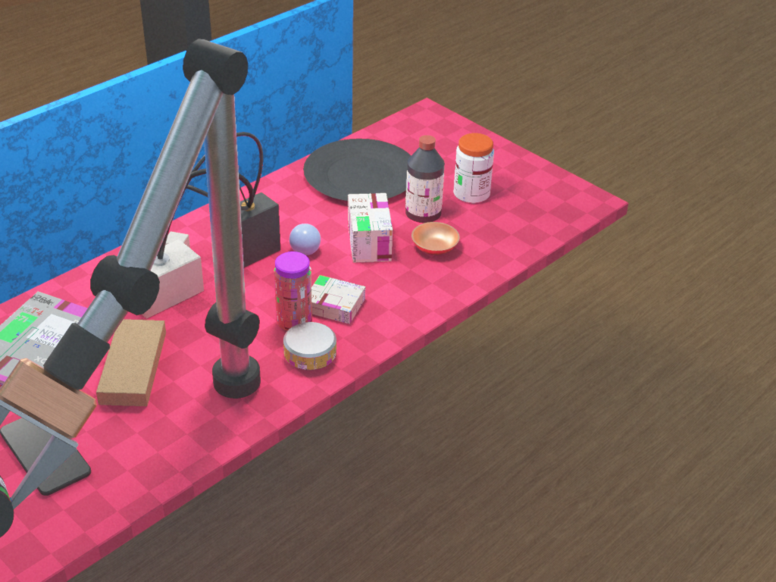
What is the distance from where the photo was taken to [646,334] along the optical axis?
130.35 inches

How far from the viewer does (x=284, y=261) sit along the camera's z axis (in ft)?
6.037

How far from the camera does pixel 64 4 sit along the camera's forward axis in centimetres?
485.9

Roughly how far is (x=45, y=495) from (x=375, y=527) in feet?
4.076

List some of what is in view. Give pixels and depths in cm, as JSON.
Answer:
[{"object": "bowl", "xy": [435, 238], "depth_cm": 211.0}]

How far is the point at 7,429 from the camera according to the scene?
1707 millimetres

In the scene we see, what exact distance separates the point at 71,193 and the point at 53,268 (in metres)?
0.166

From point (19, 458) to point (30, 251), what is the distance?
69.4 centimetres

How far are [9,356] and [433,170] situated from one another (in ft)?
2.619

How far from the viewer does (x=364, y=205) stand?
2.069m

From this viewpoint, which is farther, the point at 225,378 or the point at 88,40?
the point at 88,40

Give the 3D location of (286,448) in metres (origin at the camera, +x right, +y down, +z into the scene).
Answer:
(-0.260, 0.401, 2.932)

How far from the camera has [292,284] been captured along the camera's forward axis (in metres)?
1.833

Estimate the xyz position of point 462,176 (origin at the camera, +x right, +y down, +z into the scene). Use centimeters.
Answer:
(14.1, -21.7, 217.0)

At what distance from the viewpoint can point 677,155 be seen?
4.061 metres

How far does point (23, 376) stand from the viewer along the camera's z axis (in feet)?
4.427

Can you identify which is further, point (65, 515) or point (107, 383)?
point (107, 383)

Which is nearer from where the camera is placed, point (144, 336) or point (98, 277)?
point (98, 277)
